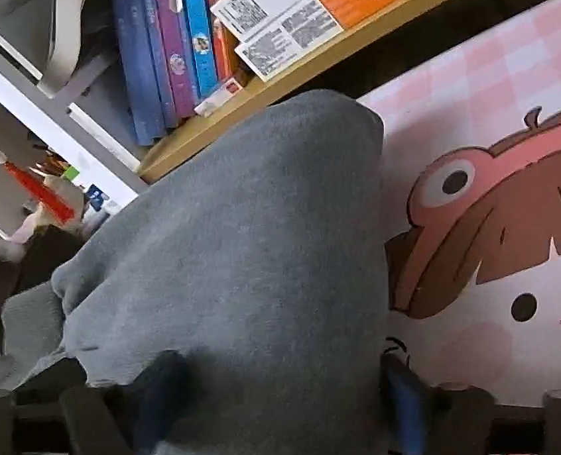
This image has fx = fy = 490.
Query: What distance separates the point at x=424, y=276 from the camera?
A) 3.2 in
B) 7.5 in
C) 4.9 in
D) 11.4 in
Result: B
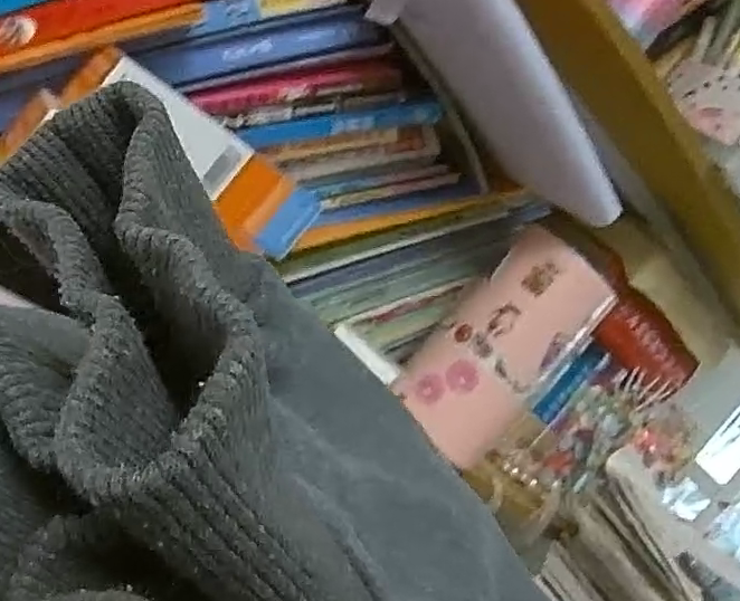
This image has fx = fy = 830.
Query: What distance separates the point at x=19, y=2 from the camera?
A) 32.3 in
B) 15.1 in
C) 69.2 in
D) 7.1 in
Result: B
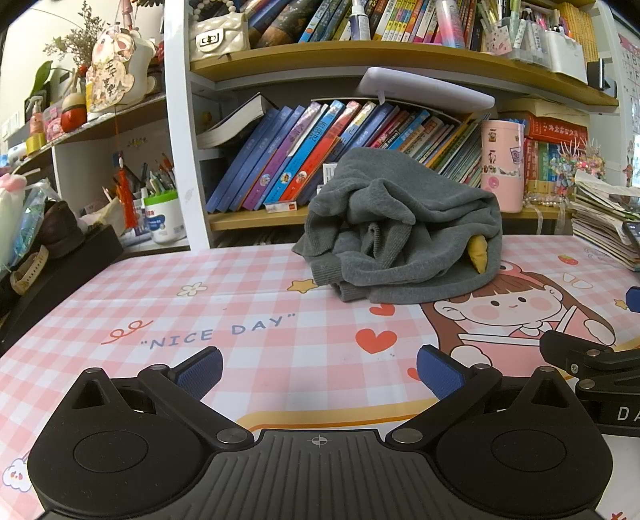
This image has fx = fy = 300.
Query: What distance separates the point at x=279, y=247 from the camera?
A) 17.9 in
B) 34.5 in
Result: A
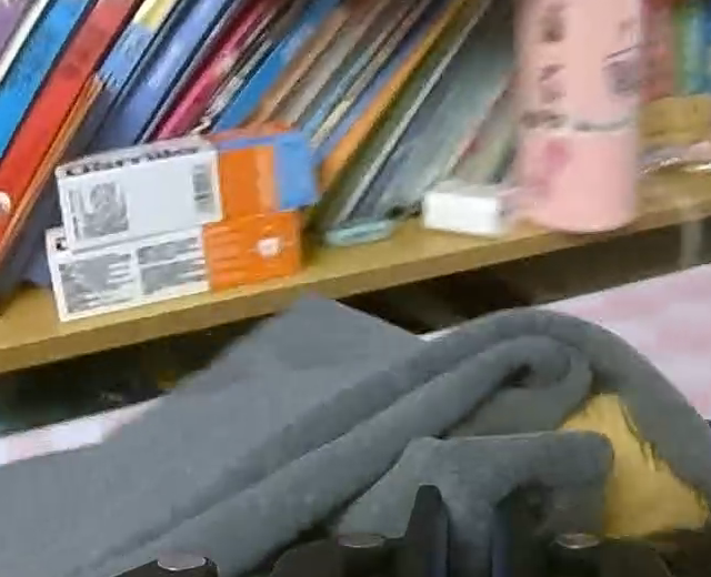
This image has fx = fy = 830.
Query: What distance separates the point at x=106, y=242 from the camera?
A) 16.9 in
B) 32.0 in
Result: A
